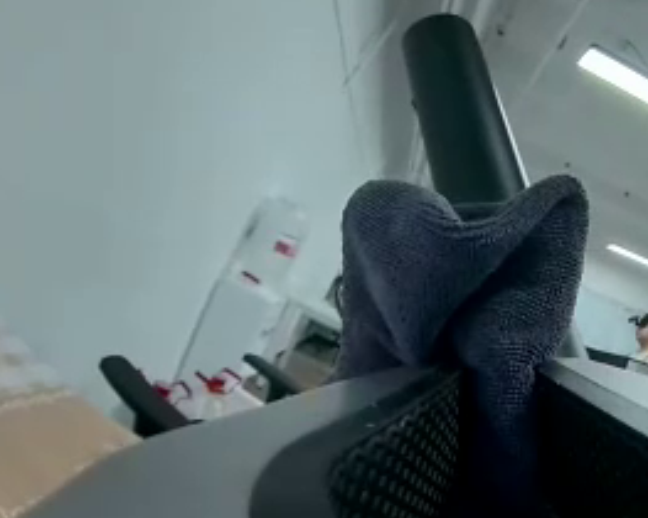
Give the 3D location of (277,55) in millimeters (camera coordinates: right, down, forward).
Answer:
(-233, -778, 1415)

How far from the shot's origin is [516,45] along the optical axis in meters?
2.843

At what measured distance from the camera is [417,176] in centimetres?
489.3

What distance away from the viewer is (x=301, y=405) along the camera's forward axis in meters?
0.098

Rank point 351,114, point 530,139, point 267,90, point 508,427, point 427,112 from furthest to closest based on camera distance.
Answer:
1. point 530,139
2. point 351,114
3. point 267,90
4. point 427,112
5. point 508,427

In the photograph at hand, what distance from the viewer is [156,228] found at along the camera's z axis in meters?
1.341

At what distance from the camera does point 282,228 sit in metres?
2.005

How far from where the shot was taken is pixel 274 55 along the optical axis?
4.600 ft

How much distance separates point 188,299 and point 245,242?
39.8 cm

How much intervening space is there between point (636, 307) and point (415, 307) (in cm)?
691.2

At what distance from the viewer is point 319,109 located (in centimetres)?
208.2

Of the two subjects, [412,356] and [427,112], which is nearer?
[412,356]

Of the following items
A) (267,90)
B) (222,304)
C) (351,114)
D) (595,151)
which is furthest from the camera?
(595,151)

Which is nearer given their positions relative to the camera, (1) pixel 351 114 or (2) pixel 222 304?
(2) pixel 222 304

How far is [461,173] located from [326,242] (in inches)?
145.29

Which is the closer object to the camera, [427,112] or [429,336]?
[429,336]

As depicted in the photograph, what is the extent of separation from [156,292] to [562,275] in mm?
1595

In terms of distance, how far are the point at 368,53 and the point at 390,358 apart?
8.164 feet

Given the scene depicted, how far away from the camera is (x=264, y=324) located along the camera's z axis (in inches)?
77.48

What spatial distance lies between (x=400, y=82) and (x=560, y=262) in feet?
11.936

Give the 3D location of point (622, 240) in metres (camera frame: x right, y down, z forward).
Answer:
(4.539, -0.088, 4.575)

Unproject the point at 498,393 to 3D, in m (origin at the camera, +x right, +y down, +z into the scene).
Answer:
(0.045, 0.040, 0.097)

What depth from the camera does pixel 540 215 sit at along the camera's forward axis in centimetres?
8.7
